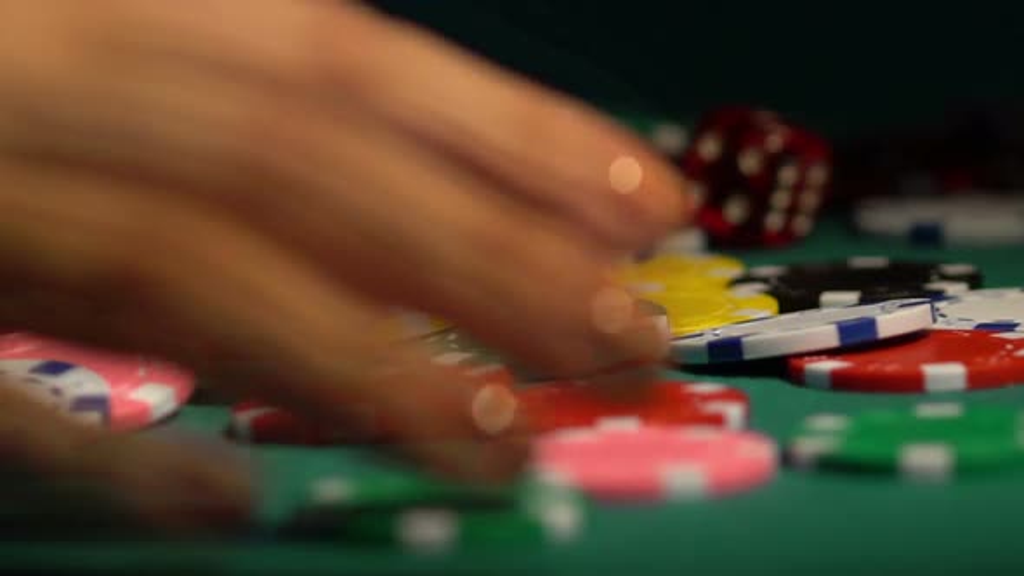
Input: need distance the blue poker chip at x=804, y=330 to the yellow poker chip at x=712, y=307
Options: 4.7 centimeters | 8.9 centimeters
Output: 4.7 centimeters
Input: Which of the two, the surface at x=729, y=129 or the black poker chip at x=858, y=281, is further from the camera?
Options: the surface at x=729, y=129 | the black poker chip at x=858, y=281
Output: the surface at x=729, y=129
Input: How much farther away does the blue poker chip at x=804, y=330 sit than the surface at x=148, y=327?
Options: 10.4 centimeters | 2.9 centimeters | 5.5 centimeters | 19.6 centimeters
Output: 10.4 centimeters
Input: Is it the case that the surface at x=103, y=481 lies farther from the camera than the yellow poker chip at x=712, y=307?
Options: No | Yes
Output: No
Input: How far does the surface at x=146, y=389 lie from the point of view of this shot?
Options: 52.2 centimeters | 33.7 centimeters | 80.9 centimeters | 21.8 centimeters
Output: 33.7 centimeters
